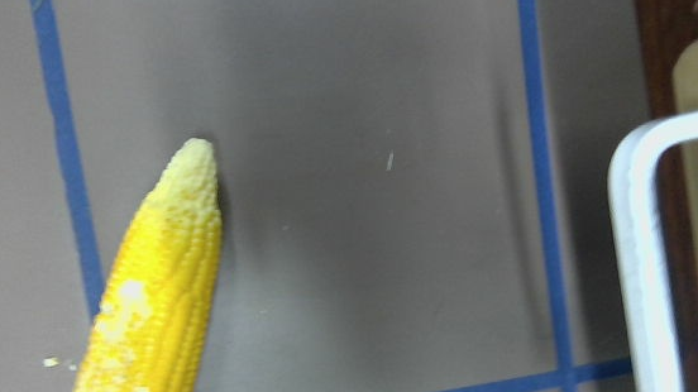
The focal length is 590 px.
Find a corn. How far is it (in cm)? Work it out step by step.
Position in the image: (147, 364)
Edges: (93, 324), (201, 350)
Size in the image = √((201 - 93)² + (350 - 324)²) = 111 px
Actual size ≈ 4.8 cm
Depth = focal length · actual size / size in the image = 590 · 4.8 / 111 = 25.5 cm
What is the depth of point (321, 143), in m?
0.302
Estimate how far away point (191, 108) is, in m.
0.291
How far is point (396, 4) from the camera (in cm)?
30.1
